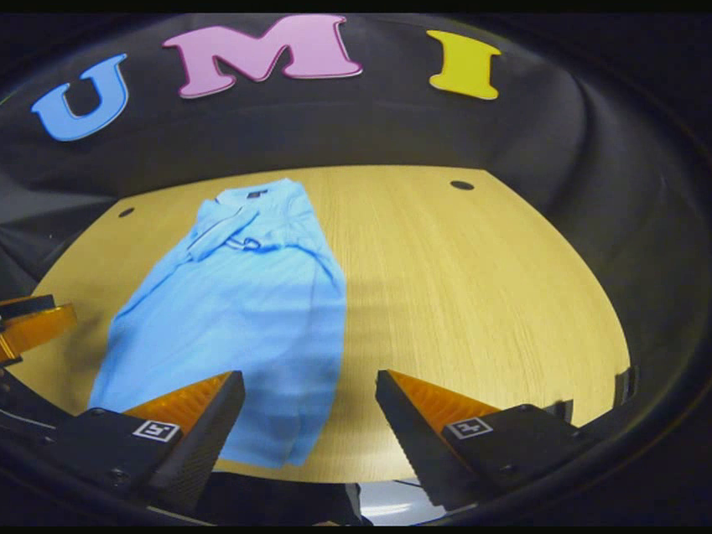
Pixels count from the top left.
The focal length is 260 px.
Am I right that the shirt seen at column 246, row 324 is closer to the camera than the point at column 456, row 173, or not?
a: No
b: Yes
b
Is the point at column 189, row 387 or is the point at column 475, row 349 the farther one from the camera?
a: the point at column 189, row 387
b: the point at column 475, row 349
b
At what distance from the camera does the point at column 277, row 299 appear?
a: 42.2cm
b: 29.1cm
b
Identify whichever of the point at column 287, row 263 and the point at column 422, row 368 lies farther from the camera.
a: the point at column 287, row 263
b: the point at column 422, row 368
a
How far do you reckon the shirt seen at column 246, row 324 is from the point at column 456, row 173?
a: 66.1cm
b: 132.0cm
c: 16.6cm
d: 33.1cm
a
